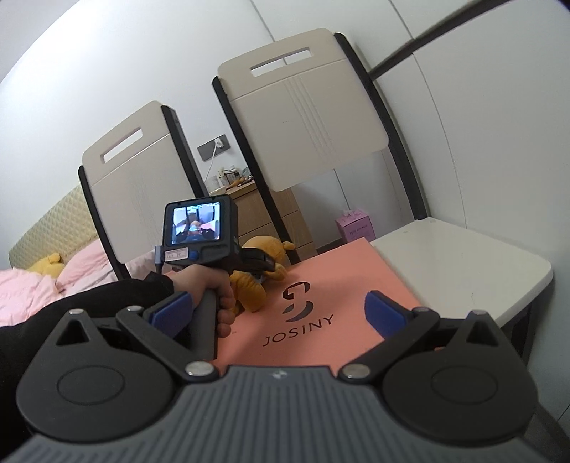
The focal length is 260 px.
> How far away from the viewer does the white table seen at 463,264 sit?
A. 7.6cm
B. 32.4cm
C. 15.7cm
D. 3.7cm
B
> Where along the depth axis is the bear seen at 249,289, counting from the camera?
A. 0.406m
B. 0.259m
A
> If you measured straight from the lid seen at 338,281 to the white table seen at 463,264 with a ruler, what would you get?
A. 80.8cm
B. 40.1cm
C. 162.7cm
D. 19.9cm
D
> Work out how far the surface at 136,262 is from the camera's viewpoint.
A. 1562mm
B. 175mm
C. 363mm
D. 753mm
D
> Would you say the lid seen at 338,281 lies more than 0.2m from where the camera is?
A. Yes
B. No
A
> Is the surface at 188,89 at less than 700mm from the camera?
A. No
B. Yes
A
